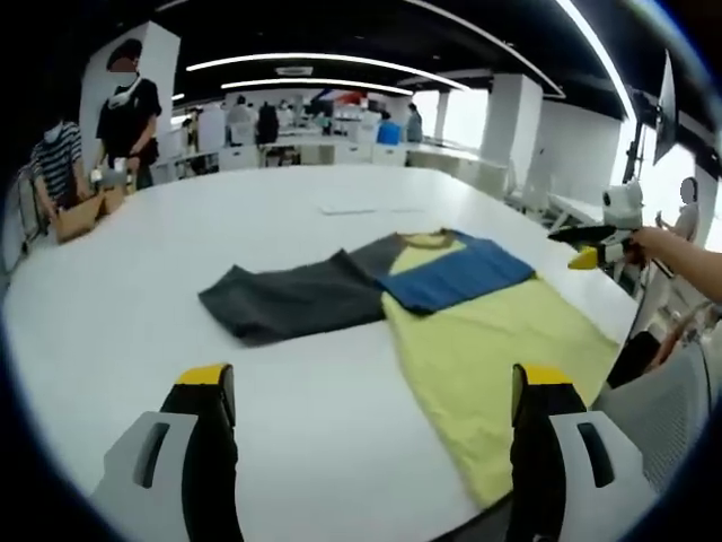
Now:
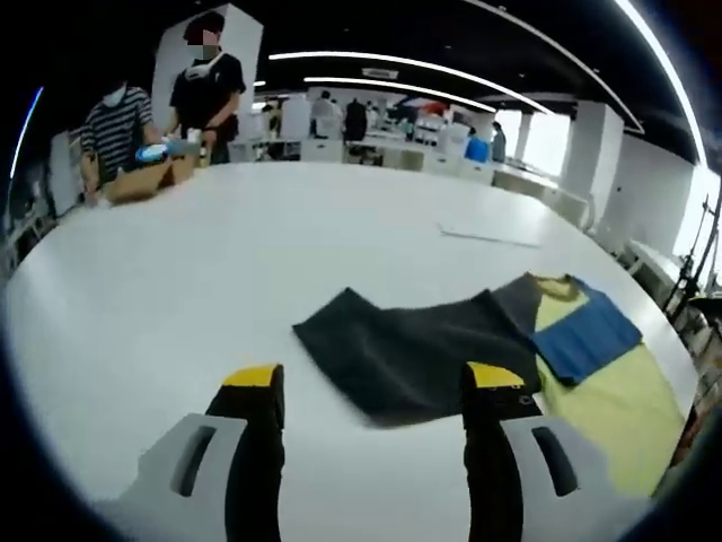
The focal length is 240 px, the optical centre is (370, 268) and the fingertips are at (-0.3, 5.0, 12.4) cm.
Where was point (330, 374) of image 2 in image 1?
[220, 319]
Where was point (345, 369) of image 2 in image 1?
[230, 315]
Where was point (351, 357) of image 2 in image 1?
[233, 307]
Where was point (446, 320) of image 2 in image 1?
[304, 275]
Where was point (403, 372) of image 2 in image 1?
[267, 311]
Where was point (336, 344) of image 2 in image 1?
[225, 301]
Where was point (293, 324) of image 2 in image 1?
[199, 292]
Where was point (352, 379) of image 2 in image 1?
[233, 321]
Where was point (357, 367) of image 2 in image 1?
[236, 313]
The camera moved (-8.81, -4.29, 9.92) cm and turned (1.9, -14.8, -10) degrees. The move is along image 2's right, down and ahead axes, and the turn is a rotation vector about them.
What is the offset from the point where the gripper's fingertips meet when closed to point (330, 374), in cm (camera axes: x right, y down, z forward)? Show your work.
Same point in image 1: (220, 319)
Lens distortion: large, but it mostly cancels out here
With the camera's turn undone = (220, 319) rotated by (-1.9, 14.8, 10) degrees = (289, 302)
Shift in y = 302 - 374 = -72 px
Pixels from centre = 302 - 268 = 34 px
Depth = (focal length * move down - pixels from centre * move ahead) / shift = (240 * (-4.29) - 34 * 9.92) / (-72) = (-1029.6 - 337.28) / (-72) = -1366.88 / (-72) = 19.0 cm
Right of the camera: about -3.5 cm
Down from the camera: about 9.0 cm
From the fingertips = (right, down, depth) - fingertips = (-3.5, 9.0, 19.0) - (-0.3, 5.0, 12.4) = (-3.2, 4.0, 6.6) cm
Between the fingers? no
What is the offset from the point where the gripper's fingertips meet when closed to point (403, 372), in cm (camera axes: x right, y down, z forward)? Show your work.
Same point in image 1: (267, 311)
Lens distortion: too large to triangulate
Depth: about 18.6 cm
Right of the camera: about 2.7 cm
Down from the camera: about 8.6 cm
From the fingertips = (right, down, depth) - fingertips = (2.7, 8.6, 18.6) - (-0.3, 5.0, 12.4) = (3.0, 3.6, 6.2) cm
Between the fingers? no
